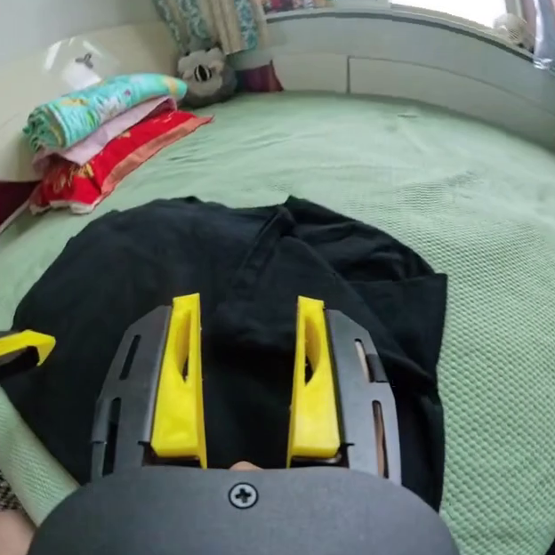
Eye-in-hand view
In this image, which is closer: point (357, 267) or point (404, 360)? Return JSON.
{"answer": "point (404, 360)"}

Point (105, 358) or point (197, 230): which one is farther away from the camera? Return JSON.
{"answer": "point (197, 230)"}

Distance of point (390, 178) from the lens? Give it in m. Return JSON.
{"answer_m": 0.433}

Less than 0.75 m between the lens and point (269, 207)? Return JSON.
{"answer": true}

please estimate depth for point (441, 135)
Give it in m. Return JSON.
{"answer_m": 0.644}

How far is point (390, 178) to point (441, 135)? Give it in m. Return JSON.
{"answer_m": 0.469}

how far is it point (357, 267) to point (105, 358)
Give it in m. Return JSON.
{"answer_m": 0.305}

